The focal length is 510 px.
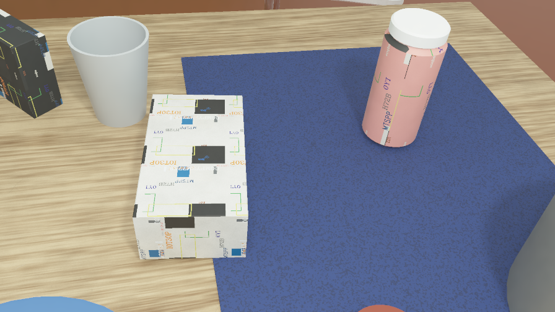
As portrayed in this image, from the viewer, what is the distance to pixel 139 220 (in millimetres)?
406

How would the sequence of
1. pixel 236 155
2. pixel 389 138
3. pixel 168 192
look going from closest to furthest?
1. pixel 168 192
2. pixel 236 155
3. pixel 389 138

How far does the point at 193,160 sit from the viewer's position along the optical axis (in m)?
0.454

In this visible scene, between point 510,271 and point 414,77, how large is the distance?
20.2 centimetres

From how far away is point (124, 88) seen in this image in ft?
1.739

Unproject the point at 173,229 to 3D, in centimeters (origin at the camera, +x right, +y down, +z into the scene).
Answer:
(-8.5, 6.1, 41.8)

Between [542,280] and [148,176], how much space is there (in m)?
0.325

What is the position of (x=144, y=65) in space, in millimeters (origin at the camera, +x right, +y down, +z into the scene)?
(-140, -95, 534)

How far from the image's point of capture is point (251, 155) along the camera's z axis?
54.9 centimetres

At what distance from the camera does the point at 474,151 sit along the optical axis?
1.915 ft

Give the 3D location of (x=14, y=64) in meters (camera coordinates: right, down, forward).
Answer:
(-0.271, -0.095, 0.523)

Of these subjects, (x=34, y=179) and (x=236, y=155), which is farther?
(x=34, y=179)

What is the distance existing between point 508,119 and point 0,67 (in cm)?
59.4

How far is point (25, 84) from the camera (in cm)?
53.9

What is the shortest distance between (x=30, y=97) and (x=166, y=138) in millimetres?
188

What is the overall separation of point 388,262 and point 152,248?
0.688ft

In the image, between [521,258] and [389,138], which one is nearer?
[521,258]

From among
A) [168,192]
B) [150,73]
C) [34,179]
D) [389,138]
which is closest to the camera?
[168,192]

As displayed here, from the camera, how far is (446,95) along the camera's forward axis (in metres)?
0.661

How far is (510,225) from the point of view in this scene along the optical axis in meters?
0.505

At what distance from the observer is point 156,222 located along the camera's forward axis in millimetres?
410

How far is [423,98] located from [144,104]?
306 millimetres

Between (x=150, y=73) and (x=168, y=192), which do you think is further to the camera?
(x=150, y=73)
